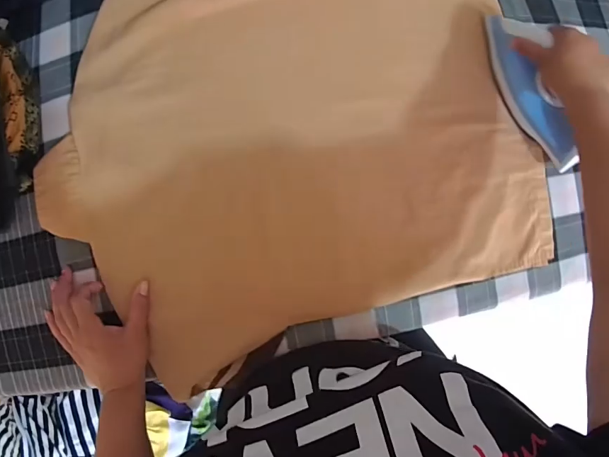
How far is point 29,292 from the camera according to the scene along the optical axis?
1.463 feet

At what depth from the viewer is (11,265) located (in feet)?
1.47

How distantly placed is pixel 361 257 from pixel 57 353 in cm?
37.9

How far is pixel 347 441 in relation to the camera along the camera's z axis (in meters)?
0.25

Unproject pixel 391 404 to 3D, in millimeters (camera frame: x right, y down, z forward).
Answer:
(58, 114, 264)

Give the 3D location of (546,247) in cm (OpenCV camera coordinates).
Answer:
(30.3, 1.9, 48.5)

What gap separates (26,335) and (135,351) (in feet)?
0.53

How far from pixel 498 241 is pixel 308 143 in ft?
0.81

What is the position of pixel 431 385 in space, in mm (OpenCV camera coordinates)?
(85, 104, 269)

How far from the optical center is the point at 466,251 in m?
0.47

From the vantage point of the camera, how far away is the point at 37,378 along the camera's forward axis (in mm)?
446

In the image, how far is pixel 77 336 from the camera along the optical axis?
1.339 ft

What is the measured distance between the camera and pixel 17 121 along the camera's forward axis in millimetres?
430

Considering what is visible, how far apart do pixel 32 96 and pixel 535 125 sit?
23.92 inches

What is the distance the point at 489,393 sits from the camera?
25.1cm

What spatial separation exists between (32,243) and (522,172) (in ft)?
1.96

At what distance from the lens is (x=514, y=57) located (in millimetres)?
453
